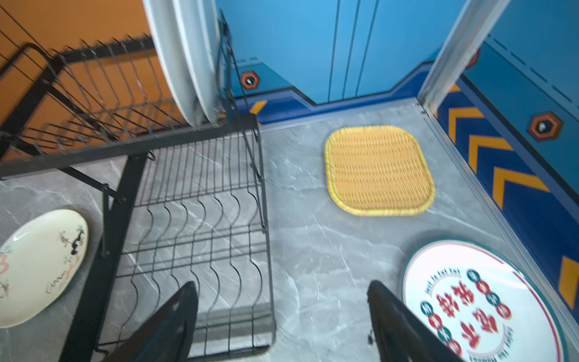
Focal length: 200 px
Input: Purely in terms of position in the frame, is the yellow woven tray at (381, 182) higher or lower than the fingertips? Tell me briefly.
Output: The yellow woven tray at (381, 182) is higher in the frame.
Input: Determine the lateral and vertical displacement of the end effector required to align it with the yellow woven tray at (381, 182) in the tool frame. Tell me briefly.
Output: Shift 7.8 inches right and 4.3 inches down.
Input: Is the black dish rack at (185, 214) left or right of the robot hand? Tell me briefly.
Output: The answer is left.
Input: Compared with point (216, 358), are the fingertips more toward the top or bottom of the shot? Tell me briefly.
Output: The fingertips are nearer the top of the shot than point (216, 358).
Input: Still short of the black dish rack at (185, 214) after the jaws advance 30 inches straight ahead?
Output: no
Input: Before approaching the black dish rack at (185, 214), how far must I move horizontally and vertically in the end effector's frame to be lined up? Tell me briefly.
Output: Go 8.3 inches left and 6.8 inches down.
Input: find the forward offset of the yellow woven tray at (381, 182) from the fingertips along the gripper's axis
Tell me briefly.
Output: That'd be 12.2 inches.
